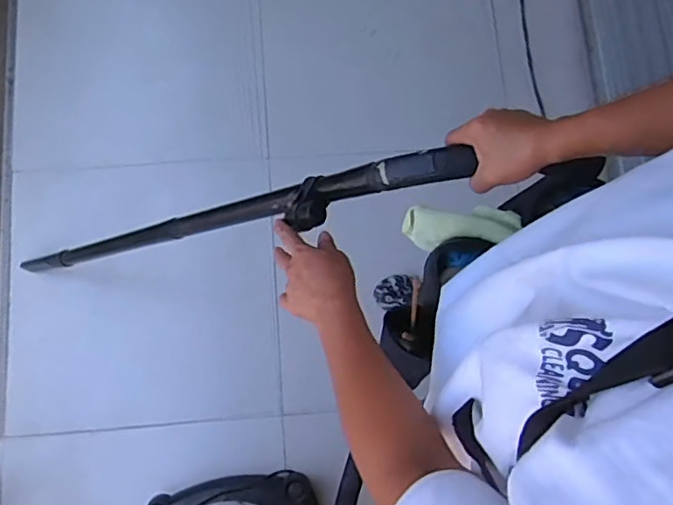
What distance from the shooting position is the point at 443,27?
65.58 inches

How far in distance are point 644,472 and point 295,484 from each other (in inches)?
43.01

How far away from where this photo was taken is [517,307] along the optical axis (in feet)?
1.328

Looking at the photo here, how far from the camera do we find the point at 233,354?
4.436ft

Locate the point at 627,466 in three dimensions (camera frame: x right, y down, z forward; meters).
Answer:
(0.113, 0.083, 0.230)

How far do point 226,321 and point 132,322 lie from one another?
0.210 meters

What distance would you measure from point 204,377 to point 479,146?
3.155 feet

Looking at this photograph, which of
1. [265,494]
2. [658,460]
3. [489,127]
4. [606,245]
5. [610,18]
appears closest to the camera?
[658,460]

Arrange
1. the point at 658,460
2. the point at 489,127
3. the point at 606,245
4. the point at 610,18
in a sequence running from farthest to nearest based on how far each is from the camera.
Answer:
the point at 610,18 > the point at 489,127 > the point at 606,245 > the point at 658,460

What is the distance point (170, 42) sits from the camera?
1467 millimetres

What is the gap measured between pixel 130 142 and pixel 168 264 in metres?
0.304

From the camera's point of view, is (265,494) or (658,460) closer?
(658,460)

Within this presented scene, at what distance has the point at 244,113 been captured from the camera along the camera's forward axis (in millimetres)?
1471

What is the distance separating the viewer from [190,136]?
142.1 centimetres

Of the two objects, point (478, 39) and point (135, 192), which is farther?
point (478, 39)

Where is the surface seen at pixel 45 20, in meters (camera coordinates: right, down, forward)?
(-0.678, -0.542, 1.385)

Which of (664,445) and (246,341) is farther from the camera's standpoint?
(246,341)

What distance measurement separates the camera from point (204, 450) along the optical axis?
132.3 cm

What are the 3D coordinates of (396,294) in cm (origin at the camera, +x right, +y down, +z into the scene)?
(13.6, 9.4, 134.3)

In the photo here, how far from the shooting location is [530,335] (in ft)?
1.110

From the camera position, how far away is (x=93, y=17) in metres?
1.419

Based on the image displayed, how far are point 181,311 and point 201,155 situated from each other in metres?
0.372

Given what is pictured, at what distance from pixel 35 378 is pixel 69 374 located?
0.234 ft
